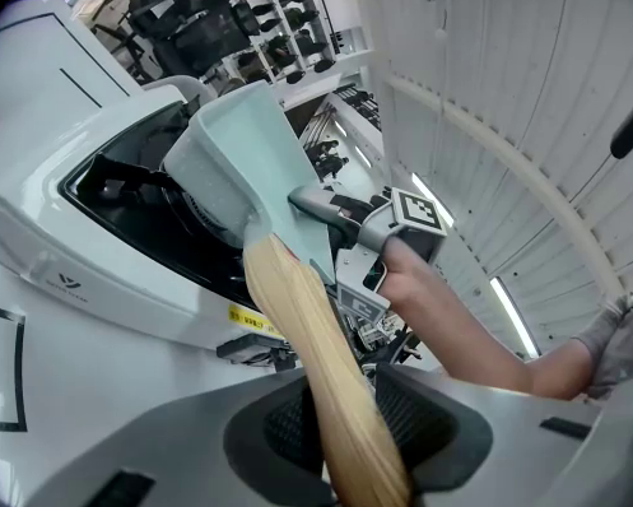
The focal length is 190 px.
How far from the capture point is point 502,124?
118.7cm

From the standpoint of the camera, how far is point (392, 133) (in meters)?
3.53

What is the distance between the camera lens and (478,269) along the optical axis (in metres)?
2.64

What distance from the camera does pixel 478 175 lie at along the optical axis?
1893 mm

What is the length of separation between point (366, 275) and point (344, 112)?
7.18m

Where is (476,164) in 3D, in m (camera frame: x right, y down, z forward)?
(1.977, -1.210, 1.832)

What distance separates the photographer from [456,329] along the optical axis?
163 mm

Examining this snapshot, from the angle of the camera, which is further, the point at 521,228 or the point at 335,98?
the point at 335,98

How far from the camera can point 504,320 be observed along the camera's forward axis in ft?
7.18

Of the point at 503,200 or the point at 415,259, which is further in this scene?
the point at 503,200

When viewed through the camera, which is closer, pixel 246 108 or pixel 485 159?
pixel 246 108

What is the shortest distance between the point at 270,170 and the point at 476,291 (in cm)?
423.4

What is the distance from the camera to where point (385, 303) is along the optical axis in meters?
0.16

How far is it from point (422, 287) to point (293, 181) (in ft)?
0.76

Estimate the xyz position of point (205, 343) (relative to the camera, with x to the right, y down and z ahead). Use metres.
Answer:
(-0.112, 0.084, 0.169)

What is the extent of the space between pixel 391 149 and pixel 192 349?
4.76 metres

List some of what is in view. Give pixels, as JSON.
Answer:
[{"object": "stove", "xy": [135, 201]}, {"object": "wooden handle", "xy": [324, 381]}, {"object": "pan", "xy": [242, 158]}]

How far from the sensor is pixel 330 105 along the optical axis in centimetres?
604.6
